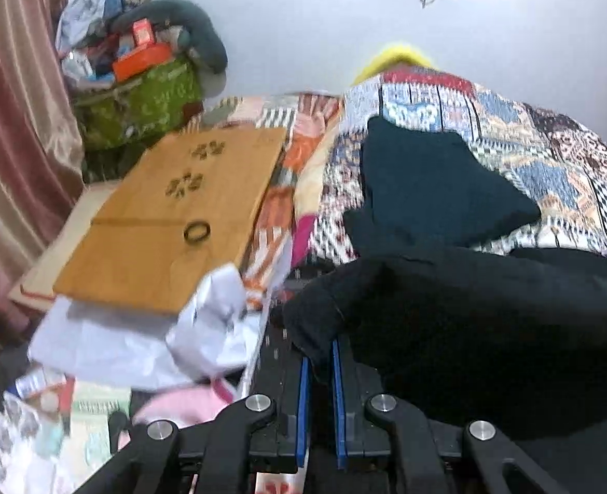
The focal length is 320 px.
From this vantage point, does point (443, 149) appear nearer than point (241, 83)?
Yes

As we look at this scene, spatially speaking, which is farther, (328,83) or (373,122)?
(328,83)

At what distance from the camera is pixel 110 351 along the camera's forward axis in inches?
16.34

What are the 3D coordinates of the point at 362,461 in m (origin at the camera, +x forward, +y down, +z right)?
(0.060, 0.049, 0.013)

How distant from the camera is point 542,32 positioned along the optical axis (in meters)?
0.961

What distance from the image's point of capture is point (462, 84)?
0.673 metres

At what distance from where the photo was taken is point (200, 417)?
32.7 centimetres

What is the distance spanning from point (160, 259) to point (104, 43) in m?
1.396

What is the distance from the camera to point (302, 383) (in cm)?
8.7

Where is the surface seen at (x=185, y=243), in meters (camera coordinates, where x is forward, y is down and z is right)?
(0.449, -0.006, -0.173)

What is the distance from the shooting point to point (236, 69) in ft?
4.630

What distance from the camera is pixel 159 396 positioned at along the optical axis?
0.361 meters

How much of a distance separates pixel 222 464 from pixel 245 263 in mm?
424

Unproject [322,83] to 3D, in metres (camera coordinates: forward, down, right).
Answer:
(1.428, -0.803, 0.087)

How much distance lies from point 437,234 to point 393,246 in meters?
0.058

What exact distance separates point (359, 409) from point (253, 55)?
1633mm

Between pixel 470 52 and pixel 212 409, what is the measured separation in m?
1.665

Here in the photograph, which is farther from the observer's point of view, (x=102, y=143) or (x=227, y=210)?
(x=102, y=143)

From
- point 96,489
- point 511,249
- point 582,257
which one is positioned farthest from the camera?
point 511,249

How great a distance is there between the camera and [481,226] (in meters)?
0.350

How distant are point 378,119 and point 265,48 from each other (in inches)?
43.26

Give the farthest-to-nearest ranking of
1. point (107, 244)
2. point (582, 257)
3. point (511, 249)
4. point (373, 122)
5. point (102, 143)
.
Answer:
point (102, 143) → point (373, 122) → point (107, 244) → point (511, 249) → point (582, 257)

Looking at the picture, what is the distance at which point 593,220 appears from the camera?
1.110ft
